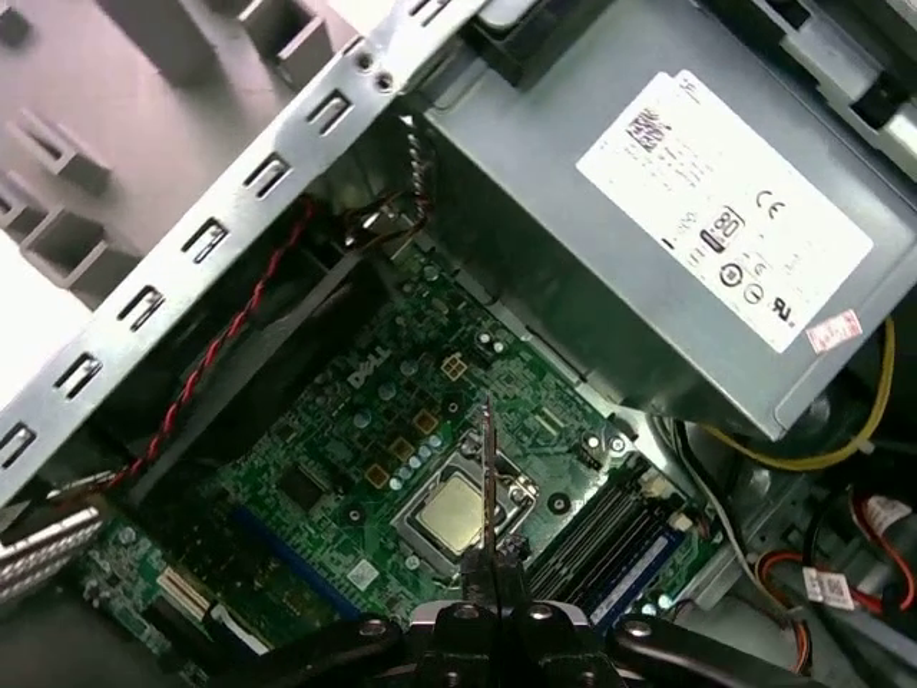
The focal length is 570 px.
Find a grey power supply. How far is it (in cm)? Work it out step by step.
Pixel: (674, 244)
Edges: (533, 84), (845, 363)
Size in the image = √((845 − 533)² + (363 − 84)²) = 419 px
Actual size ≈ 11.8 cm
Distance from the camera = focal length × actual size / size in the image = 570 × 11.8 / 419 = 16.1 cm
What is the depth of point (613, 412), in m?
0.31
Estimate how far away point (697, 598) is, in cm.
30.4
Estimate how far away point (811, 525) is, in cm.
24.6
